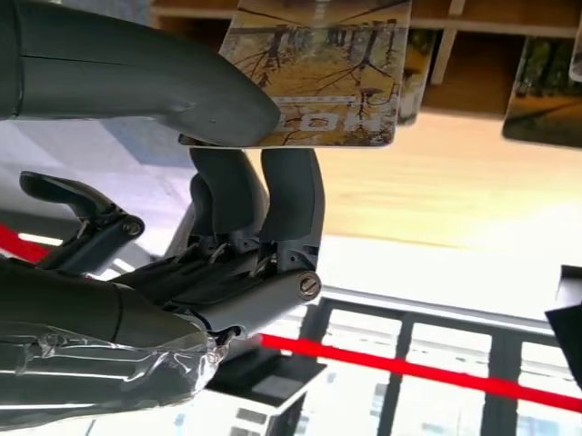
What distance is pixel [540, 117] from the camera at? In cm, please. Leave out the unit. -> 15.3
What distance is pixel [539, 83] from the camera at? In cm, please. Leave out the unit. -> 15.7
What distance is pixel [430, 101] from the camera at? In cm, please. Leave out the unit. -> 16.1
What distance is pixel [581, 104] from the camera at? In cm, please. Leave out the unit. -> 15.2
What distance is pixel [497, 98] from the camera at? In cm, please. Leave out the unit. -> 16.1
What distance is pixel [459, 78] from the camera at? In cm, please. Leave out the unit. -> 16.6
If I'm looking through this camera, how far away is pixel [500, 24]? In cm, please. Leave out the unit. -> 14.2
